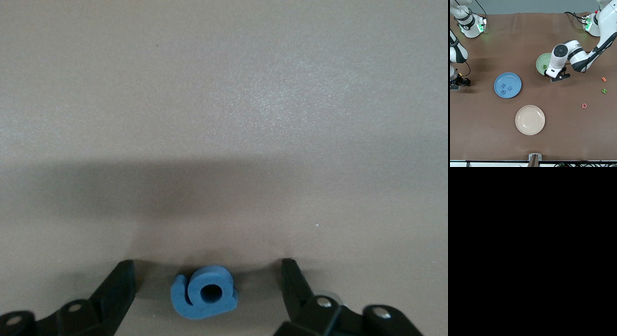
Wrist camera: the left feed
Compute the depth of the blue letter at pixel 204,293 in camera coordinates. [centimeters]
14 cm
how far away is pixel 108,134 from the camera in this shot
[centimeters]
14 cm
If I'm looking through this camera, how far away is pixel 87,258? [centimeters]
14 cm
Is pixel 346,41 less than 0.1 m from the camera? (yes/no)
No
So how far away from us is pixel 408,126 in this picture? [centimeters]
14 cm
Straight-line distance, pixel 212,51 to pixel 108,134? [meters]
0.07 m
